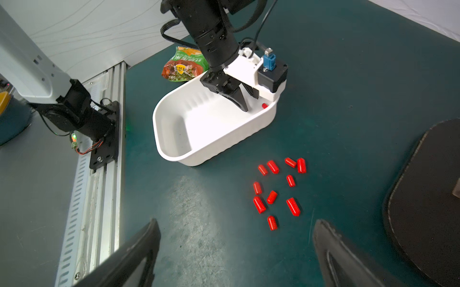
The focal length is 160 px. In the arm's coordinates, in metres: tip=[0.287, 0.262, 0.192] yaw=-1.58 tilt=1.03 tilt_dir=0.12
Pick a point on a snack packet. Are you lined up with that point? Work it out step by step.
Snack packet: pixel (187, 65)
Spot straight below the gripper: (260, 241)
Offset right in the image ≈ -0.159 m
Offset up in the image ≈ 0.381 m
Image right, in the arm's axes = (cos(yaw), sin(yaw)) = (cos(-1.58), sin(-1.58)) = (-0.009, -1.000)
Image up, in the arm's axes = (-sin(yaw), cos(yaw)) = (1.000, -0.009)
Move = offset right · image right + offset up · image up = -0.159 · (-0.009, -1.000) + 0.381 · (1.000, -0.009) = (0.382, 0.156) m
Goal = tip + move = (0.287, 0.262) + (0.382, 0.156) = (0.669, 0.418) m
Distance to move = √(0.382² + 0.156²) = 0.413 m
Lined up (within 0.02 m)? 0.413 ≥ 0.02, so no
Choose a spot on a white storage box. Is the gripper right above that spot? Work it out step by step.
White storage box: pixel (200, 124)
Spot straight below the gripper: (260, 241)
Offset right in the image ≈ -0.125 m
Offset up in the image ≈ 0.230 m
Image right, in the arm's axes = (cos(yaw), sin(yaw)) = (cos(-1.58), sin(-1.58)) = (-0.009, -1.000)
Image up, in the arm's axes = (-sin(yaw), cos(yaw)) = (1.000, -0.009)
Move = offset right · image right + offset up · image up = -0.125 · (-0.009, -1.000) + 0.230 · (1.000, -0.009) = (0.231, 0.123) m
Goal = tip + move = (0.287, 0.262) + (0.231, 0.123) = (0.518, 0.385) m
Distance to move = √(0.231² + 0.123²) = 0.262 m
Lined up (within 0.02 m)? 0.262 ≥ 0.02, so no
